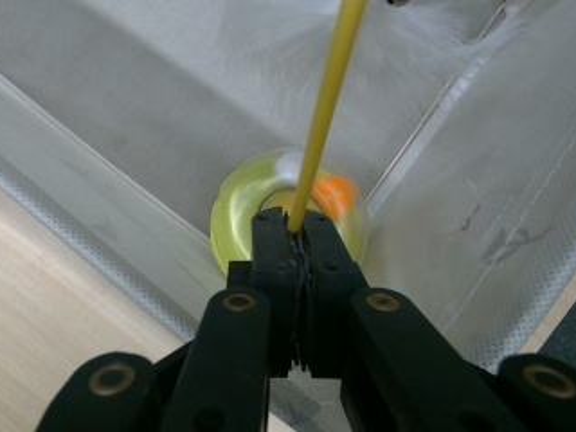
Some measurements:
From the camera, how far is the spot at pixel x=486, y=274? 12.3 centimetres.
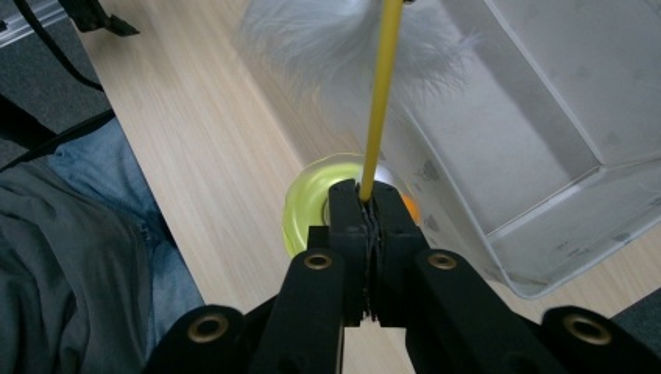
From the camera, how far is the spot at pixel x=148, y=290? 45.4 centimetres.
